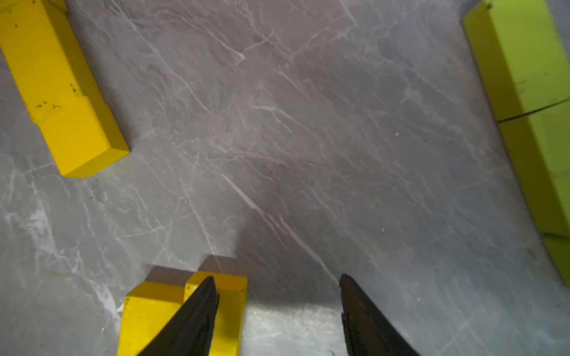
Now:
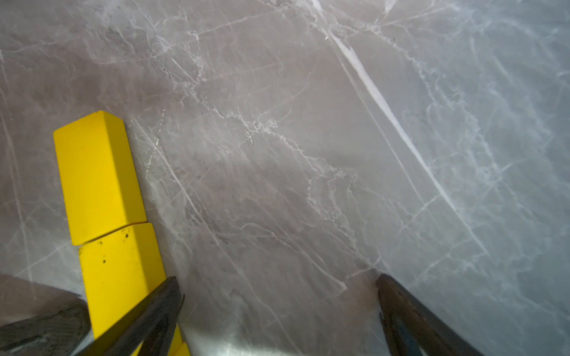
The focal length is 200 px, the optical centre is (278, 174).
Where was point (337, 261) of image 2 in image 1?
[239, 41]
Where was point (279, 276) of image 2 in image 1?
[189, 55]
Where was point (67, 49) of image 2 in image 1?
out of view
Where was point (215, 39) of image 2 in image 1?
out of view
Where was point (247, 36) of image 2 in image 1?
out of view
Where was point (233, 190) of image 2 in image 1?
out of view
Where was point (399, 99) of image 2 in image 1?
out of view
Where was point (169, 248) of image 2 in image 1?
[91, 37]
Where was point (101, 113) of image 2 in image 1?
out of view
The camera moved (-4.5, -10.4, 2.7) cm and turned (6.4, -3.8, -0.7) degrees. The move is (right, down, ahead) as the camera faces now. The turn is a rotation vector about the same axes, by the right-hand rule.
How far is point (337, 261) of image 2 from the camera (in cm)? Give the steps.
Match in image 1: (239, 41)
Lens distortion: small, but non-square pixels can throw off triangulation
Estimated depth ~ 10.3 cm
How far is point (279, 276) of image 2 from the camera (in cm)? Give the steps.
Match in image 1: (189, 55)
Lens distortion: small, but non-square pixels can throw off triangulation
Estimated depth ~ 10.4 cm
